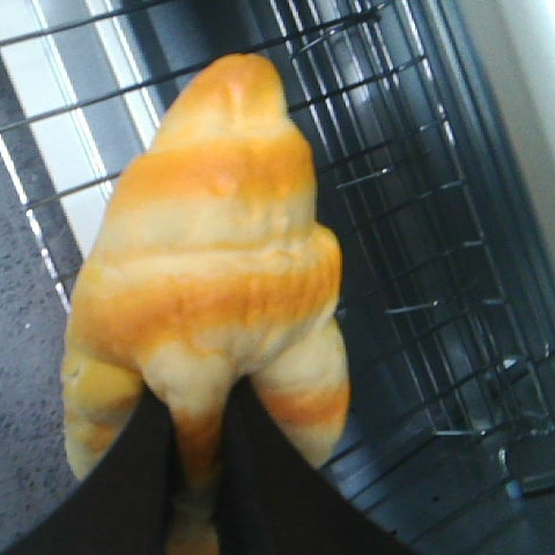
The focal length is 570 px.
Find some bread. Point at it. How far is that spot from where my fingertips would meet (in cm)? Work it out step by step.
Where the fingertips would meet: pixel (210, 420), depth ~ 11.7 cm
Bread: pixel (207, 286), depth ~ 10.4 cm
Forward = object depth - fingertip depth = 10.4 - 11.7 = -1.3 cm
Right of the fingertips ~ -0.1 cm
Down from the fingertips ~ -2.8 cm
Distance = sqrt(forward**2 + right**2 + down**2) = sqrt((-1.3)**2 + (-0.1)**2 + (-2.8)**2) = 3.1 cm
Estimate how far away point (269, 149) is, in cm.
11.5
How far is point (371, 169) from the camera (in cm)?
29.0
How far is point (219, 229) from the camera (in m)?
0.107
